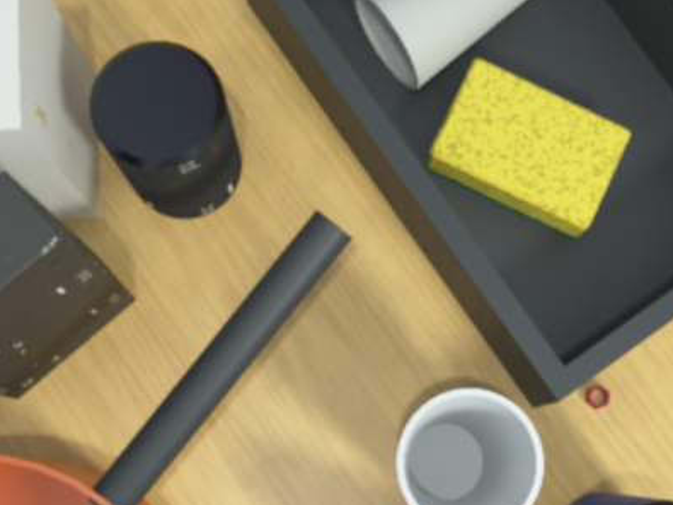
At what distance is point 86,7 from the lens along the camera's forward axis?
68.4 cm

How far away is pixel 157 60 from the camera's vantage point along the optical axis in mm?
551

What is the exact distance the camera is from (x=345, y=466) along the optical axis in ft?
2.087

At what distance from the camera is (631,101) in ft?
2.216

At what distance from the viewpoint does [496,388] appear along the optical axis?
0.645 meters

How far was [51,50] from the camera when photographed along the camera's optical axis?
55.9 cm

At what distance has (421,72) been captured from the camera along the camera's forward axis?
2.065ft

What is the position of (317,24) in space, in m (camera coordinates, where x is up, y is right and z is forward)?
(0.124, -0.010, 0.605)

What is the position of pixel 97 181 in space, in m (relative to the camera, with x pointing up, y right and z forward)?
(0.041, -0.139, 0.658)

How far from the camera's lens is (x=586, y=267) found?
0.656m

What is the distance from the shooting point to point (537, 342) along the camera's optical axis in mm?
575

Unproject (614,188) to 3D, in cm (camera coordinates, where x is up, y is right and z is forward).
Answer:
(3.9, 16.9, 66.5)

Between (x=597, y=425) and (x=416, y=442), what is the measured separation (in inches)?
4.24
